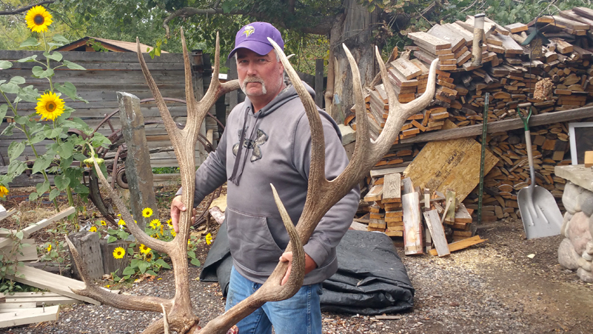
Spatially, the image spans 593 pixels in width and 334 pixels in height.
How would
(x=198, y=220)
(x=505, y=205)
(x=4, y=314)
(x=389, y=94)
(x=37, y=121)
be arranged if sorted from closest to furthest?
(x=389, y=94) < (x=4, y=314) < (x=37, y=121) < (x=198, y=220) < (x=505, y=205)

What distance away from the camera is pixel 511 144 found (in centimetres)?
661

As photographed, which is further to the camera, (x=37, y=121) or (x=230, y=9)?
(x=230, y=9)

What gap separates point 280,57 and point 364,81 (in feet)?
19.7

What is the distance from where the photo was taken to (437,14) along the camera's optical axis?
8.03 m

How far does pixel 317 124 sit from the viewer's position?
6.09ft

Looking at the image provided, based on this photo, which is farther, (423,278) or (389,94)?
(423,278)

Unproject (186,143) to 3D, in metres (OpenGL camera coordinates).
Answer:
(-0.53, 0.11, -2.61)

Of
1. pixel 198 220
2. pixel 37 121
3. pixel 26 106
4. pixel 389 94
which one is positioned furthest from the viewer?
pixel 26 106

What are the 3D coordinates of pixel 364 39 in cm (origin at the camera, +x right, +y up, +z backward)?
(93, 177, -775)

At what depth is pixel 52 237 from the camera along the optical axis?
215 inches

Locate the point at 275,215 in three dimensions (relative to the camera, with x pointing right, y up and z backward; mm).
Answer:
(-87, -199, -2221)

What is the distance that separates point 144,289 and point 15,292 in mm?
1003

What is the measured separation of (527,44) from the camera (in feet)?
21.2

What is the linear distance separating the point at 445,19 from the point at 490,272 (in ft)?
14.0

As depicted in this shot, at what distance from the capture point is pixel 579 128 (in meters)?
6.49

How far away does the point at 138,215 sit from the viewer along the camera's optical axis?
5099mm

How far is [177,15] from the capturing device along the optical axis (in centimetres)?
814

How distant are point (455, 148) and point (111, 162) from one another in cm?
409

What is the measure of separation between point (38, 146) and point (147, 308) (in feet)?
26.3

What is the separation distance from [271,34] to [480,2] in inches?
306

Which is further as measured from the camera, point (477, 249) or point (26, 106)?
point (26, 106)

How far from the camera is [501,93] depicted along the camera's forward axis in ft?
20.8
